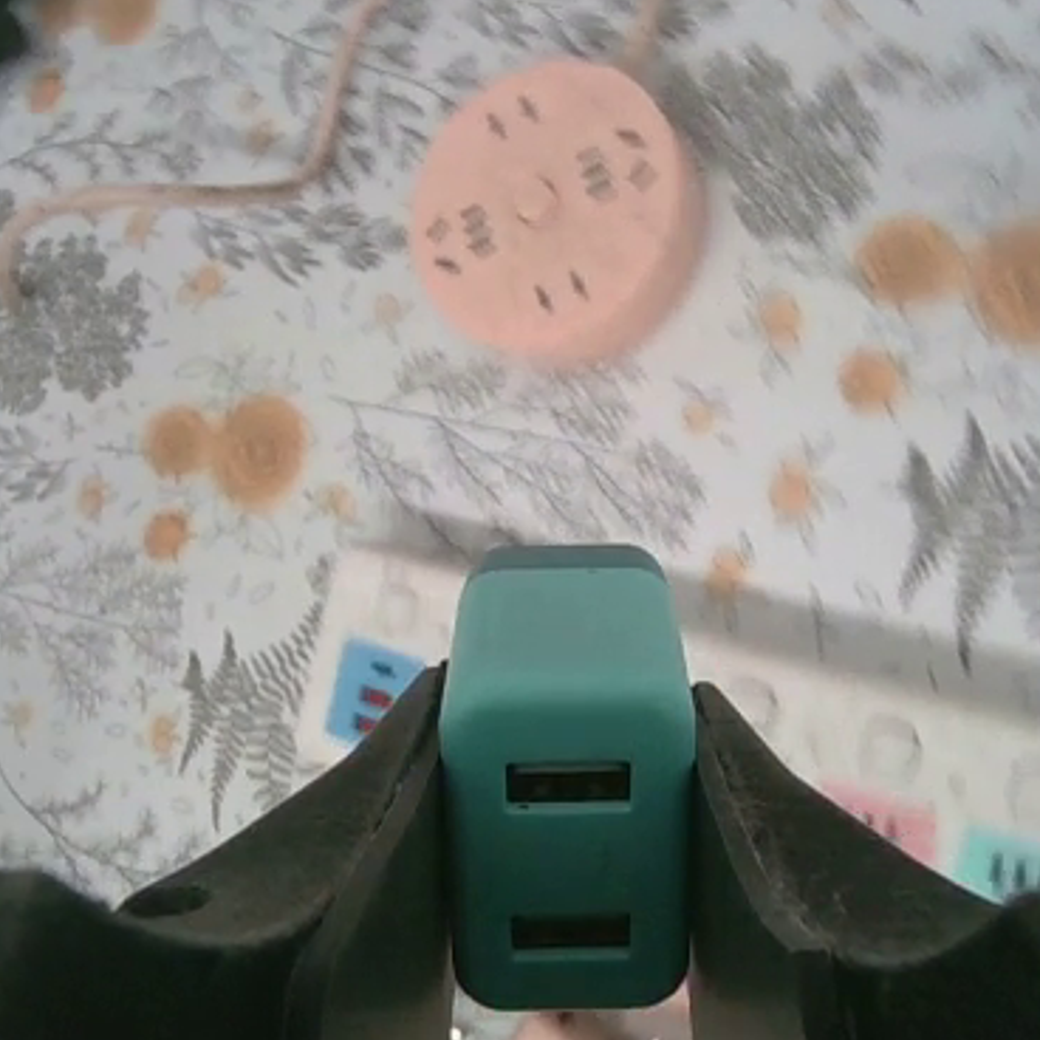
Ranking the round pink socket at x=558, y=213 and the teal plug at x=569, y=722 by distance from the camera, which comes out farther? That's the round pink socket.
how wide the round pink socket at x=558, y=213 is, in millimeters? 99 mm, roughly.
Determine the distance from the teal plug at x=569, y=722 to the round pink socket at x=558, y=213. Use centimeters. roughly 28.4 cm
